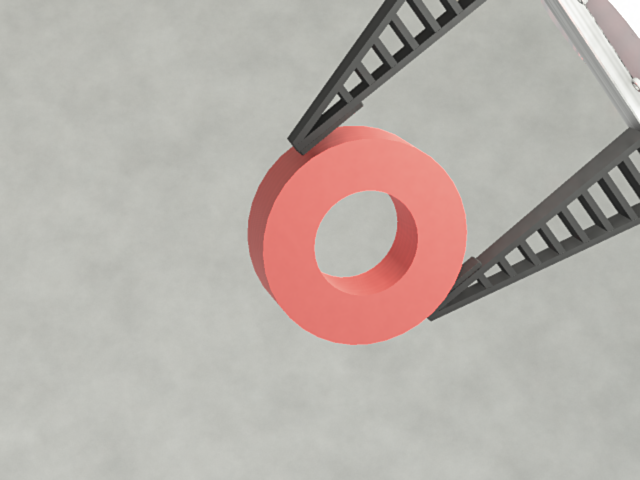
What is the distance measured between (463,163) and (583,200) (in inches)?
54.72

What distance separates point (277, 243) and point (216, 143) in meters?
1.431

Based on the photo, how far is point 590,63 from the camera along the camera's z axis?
19.37 inches

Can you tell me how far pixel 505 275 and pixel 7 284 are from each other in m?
1.350

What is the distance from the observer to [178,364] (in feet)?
5.725

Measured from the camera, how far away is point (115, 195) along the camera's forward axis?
6.065 ft

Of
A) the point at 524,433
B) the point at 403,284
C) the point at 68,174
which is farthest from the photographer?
the point at 68,174

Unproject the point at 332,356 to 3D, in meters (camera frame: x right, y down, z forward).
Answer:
(0.014, 0.127, 1.755)

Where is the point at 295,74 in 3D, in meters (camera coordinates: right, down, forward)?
(-0.029, -0.199, 1.941)

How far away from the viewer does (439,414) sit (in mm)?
1725

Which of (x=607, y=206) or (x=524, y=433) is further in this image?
(x=607, y=206)

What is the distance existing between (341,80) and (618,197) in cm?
9.8

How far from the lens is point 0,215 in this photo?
183.1cm

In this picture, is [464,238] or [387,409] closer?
[464,238]

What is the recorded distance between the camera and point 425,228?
1.568ft

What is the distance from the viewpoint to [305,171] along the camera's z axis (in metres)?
0.463

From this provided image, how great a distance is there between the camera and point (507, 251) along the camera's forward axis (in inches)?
19.44

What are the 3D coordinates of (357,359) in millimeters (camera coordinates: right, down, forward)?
(41, 130, 1754)

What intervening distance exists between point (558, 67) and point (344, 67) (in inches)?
60.09

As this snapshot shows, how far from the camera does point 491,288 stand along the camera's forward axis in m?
0.496

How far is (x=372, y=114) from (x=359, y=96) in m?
1.453

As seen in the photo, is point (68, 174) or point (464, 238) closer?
point (464, 238)

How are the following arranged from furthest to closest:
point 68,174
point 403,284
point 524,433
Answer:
point 68,174, point 524,433, point 403,284
